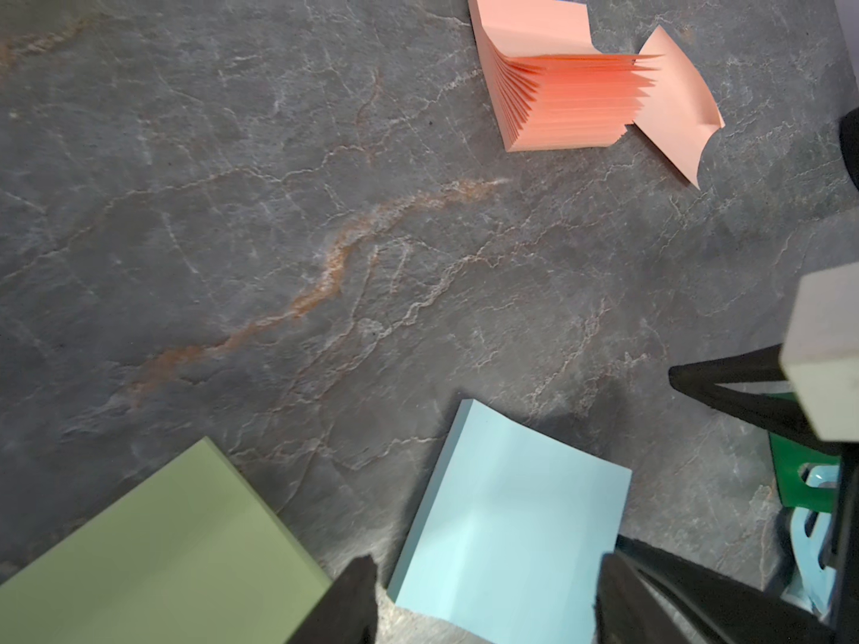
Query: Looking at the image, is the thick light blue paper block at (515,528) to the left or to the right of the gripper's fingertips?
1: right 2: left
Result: 1: right
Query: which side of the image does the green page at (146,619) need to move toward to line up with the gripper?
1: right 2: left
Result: 1: right
